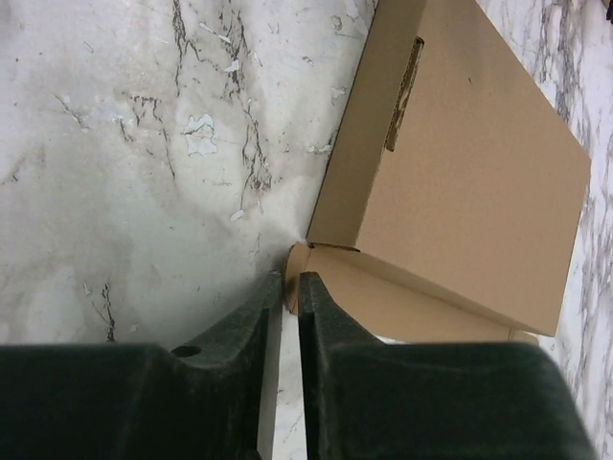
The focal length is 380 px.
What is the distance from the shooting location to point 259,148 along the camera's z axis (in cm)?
14.7

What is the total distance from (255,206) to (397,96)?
70mm

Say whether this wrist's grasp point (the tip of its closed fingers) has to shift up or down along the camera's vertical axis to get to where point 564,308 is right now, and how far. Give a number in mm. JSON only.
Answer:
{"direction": "down", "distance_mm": 52}

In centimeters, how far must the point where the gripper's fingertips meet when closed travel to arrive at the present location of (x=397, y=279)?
5.5

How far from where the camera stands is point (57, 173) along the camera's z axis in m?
0.11

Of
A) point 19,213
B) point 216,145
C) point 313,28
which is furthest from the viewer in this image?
point 313,28

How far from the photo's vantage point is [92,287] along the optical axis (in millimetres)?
116

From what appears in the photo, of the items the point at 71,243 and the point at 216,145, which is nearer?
the point at 71,243

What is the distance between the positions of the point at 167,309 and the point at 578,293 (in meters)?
0.39

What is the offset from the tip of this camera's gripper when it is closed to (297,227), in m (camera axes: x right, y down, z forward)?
(0.002, -0.020, 0.011)

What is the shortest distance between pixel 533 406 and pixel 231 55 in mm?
141

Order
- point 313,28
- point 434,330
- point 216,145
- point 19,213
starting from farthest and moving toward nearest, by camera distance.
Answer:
point 434,330, point 313,28, point 216,145, point 19,213

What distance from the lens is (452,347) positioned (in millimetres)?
34

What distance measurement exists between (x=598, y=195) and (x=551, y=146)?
207 mm

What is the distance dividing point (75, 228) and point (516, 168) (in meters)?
0.21

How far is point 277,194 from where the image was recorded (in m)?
0.15

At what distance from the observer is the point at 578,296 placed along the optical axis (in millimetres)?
362

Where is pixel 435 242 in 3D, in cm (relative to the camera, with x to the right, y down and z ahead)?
(5.5, 0.5, 16.4)

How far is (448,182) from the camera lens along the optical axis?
166 millimetres

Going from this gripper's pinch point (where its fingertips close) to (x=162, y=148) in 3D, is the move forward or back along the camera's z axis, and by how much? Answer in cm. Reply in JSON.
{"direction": "back", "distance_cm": 2.3}

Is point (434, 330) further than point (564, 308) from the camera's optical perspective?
No

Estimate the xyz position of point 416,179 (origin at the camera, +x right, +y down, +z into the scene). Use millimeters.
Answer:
(44, -21, 153)

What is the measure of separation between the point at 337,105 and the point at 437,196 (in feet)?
0.20

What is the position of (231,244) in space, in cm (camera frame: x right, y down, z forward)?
(-2.9, 0.5, 14.3)

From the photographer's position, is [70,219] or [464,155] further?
[464,155]

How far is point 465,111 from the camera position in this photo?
0.561ft

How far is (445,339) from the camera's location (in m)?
0.22
